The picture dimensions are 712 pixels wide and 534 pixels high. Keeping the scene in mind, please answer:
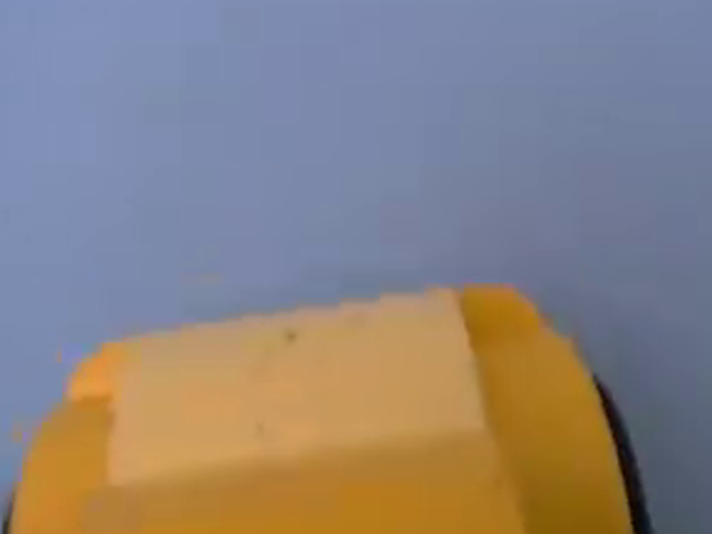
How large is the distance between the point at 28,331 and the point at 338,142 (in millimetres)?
48

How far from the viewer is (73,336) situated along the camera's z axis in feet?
0.424

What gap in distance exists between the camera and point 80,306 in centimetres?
13.0

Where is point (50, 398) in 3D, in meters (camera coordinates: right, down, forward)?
(-0.039, 0.017, 0.128)

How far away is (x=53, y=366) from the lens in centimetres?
12.9

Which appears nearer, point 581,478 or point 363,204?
point 581,478

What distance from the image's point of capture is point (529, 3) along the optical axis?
0.137m

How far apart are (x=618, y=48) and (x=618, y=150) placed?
15mm

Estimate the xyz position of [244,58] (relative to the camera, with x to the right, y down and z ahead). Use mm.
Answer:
(-16, -30, 137)

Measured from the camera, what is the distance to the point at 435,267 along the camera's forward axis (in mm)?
128

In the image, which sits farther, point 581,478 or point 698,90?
point 698,90

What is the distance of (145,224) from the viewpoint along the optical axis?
13.2cm

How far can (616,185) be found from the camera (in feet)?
0.425

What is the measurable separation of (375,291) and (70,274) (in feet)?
0.134

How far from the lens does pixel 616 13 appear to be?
135 mm

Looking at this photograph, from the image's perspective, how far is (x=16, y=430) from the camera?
12.7 centimetres

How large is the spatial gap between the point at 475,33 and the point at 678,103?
0.030 m

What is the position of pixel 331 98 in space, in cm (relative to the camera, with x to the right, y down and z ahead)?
(-0.3, -2.4, 13.5)

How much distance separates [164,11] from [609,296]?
74 millimetres

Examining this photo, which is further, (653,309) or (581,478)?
(653,309)

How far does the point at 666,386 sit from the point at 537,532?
50mm
